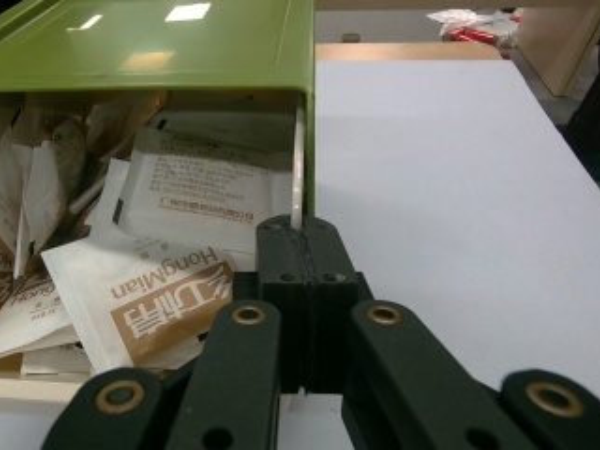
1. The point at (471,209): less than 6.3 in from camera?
No
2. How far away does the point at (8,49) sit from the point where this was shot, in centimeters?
About 14.2 cm
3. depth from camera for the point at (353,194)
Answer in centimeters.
About 27.9 cm
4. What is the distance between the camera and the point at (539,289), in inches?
About 8.8 in
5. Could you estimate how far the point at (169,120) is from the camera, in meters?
About 0.165 m
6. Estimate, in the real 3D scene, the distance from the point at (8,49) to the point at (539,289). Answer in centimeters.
About 26.6 cm
